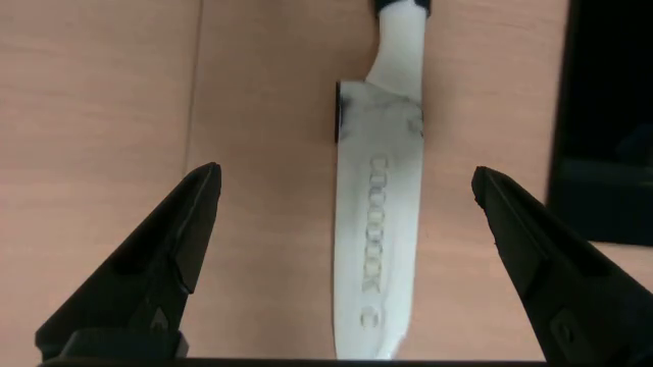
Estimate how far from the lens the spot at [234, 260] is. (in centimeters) 19.2 cm.
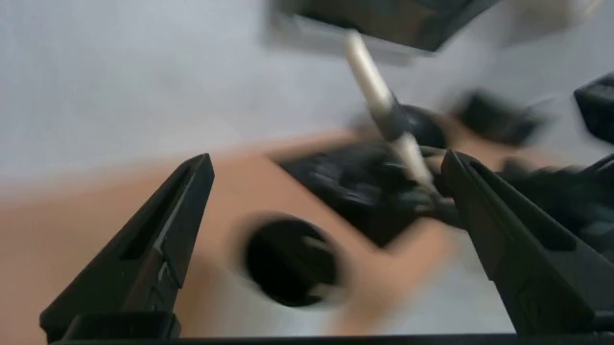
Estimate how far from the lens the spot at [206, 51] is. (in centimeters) 66.6 cm.
